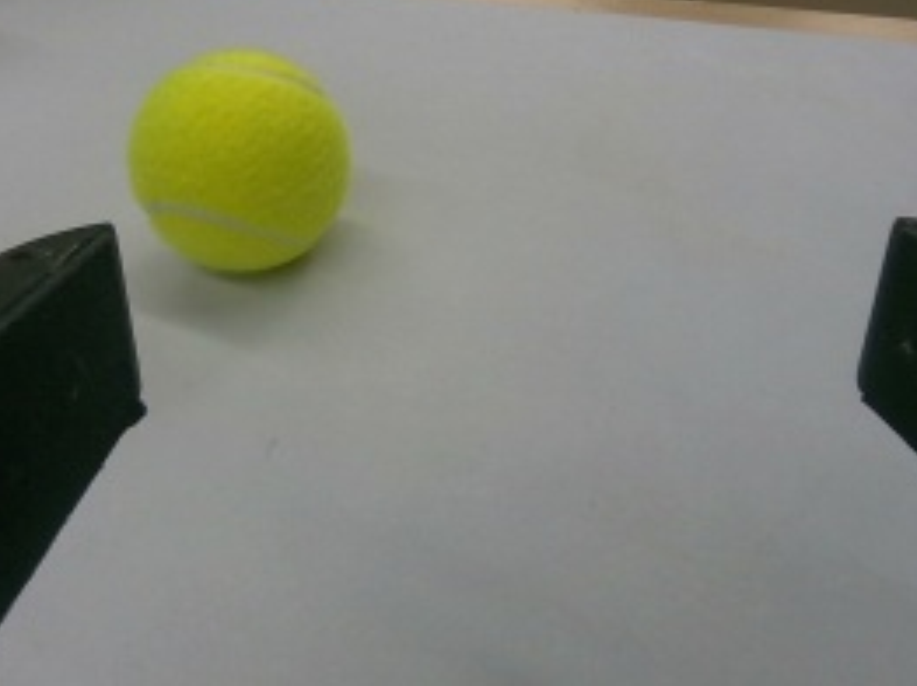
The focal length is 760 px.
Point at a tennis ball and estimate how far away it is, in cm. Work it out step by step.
Location: (239, 155)
Opposite edges: (239, 50), (239, 271)
Size in pixels = 271 - 50 = 221 px
Actual size: about 6.5 cm
Depth = focal length * actual size / size in pixels = 760 * 6.5 / 221 = 22.4 cm
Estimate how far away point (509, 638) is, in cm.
14.6
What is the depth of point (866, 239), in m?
0.24
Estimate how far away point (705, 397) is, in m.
0.19
